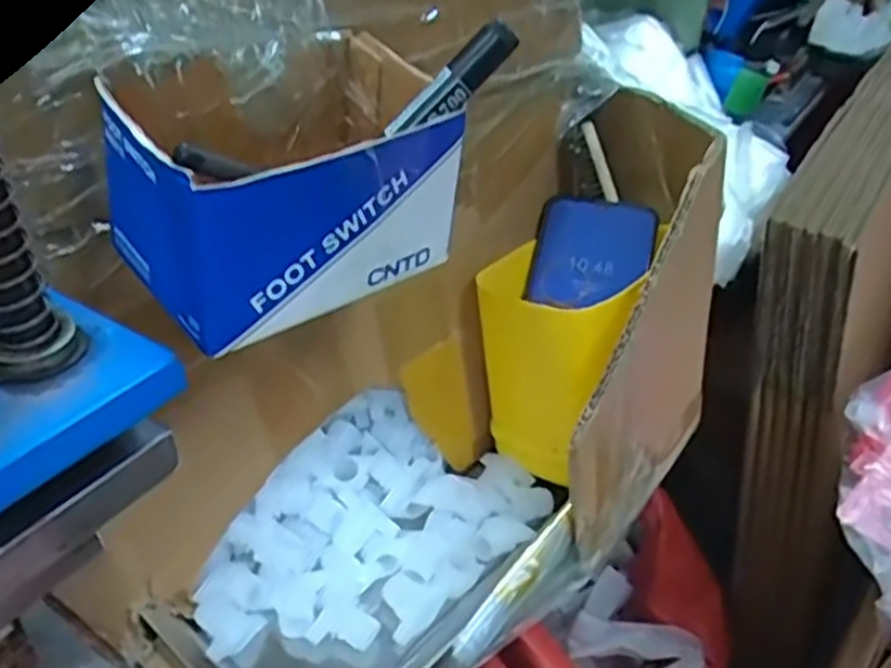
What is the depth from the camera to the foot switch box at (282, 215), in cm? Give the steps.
Edge pixels: (106, 183), (458, 183)
True span across the line of sight ≈ 14.1 cm
Span in pixels = 458 - 106 = 352 px
Focal length ≈ 790 px
Depth = focal length · true span / span in pixels = 790 · 14.1 / 352 = 31.6 cm
